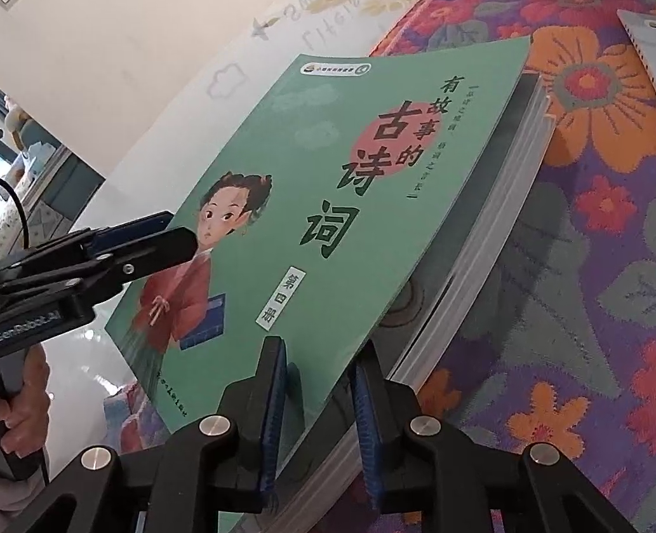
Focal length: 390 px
Input: need distance the surface at x=385, y=141 to the surface at x=421, y=176
Reply in plain English.
Output: Approximately 3.1 centimeters.
Input: I'm wondering how far the surface at x=243, y=89 is from the surface at x=58, y=196. Reply in plain English.
Output: Roughly 124.6 centimeters in a straight line.
Input: From the camera, how far is the surface at x=537, y=41? Reply in plain English.
Output: That's 19.5 centimeters.
Input: how far away is the surface at x=385, y=141 from the camera in this shot
Reply in plain English.
Output: About 16.0 centimeters.
